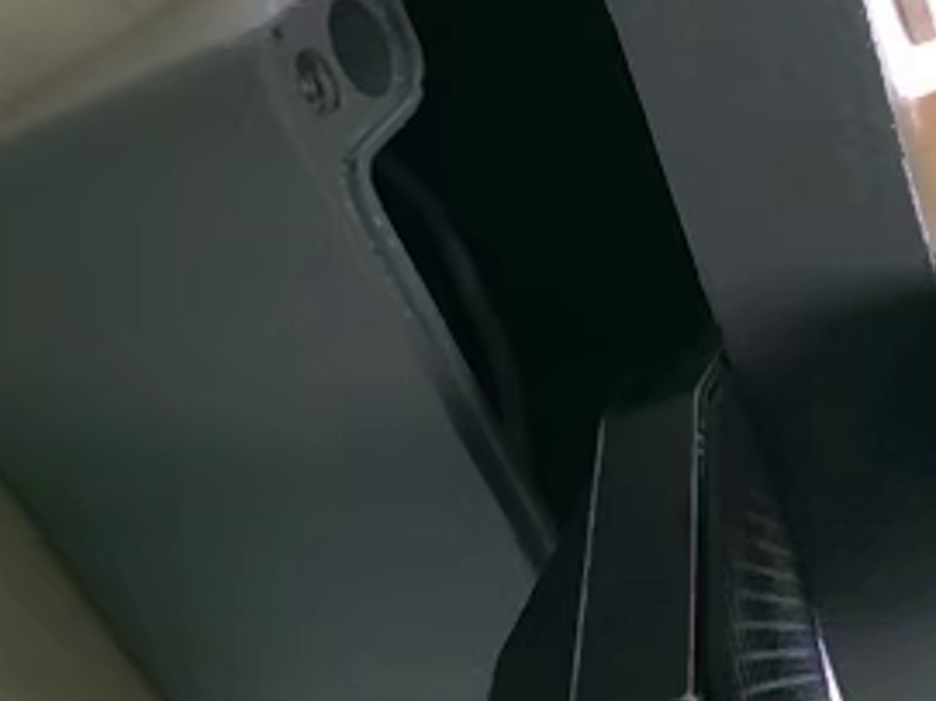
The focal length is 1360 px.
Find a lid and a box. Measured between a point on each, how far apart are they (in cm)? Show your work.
Lid: at (775, 229), depth: about 8.7 cm
Box: at (167, 350), depth: about 9.4 cm
Offset across the image: about 4.3 cm
Depth offset = 9.4 - 8.7 = 0.7 cm
Straight-line distance = sqrt(offset across the image^2 + depth offset^2) = sqrt(4.3^2 + 0.7^2) = 4.4 cm
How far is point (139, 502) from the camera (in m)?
0.10
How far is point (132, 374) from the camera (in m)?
0.10
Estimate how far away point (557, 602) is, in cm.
7.2
